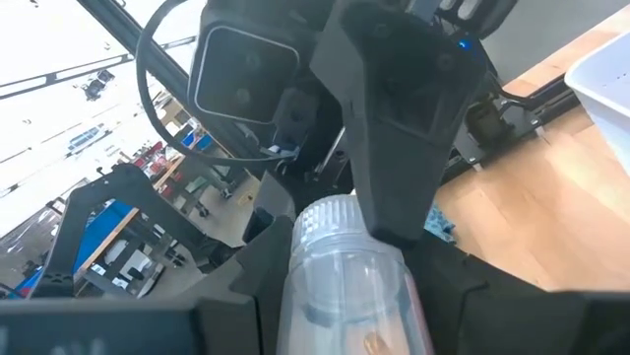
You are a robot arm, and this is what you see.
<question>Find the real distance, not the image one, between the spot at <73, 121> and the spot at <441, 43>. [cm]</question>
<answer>465.1 cm.</answer>
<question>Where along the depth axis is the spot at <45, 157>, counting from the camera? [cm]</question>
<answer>349.9 cm.</answer>
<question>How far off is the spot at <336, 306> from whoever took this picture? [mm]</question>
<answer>71 mm.</answer>
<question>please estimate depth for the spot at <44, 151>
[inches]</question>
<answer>137.7 in.</answer>
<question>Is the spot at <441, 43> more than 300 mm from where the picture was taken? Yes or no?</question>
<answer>No.</answer>
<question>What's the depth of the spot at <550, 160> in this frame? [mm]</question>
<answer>457 mm.</answer>
